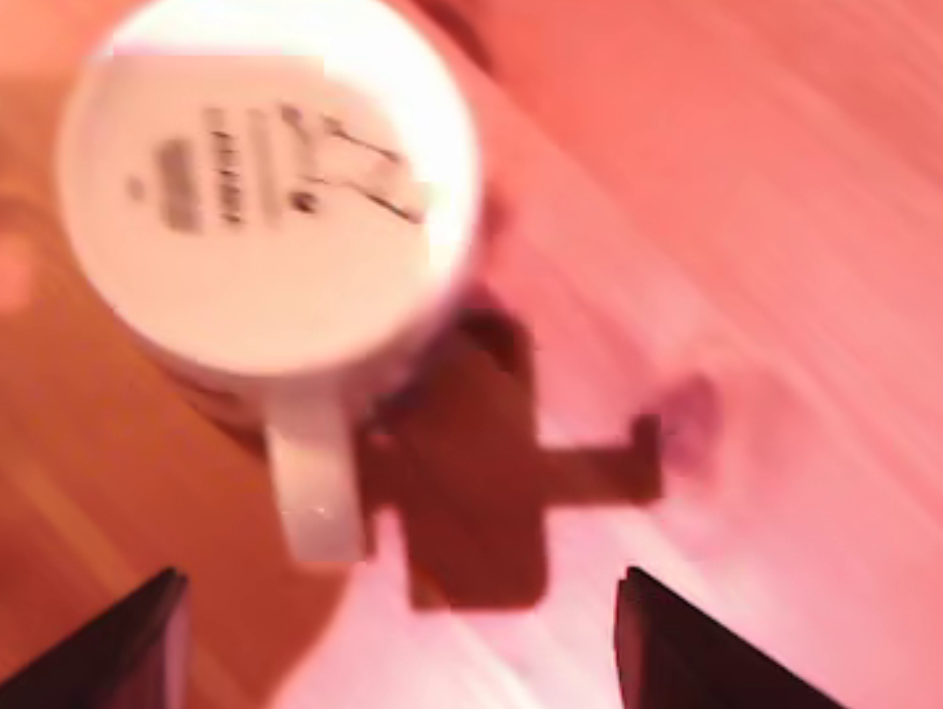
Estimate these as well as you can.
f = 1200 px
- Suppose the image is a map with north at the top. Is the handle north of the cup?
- No
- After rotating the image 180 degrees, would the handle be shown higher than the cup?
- Yes
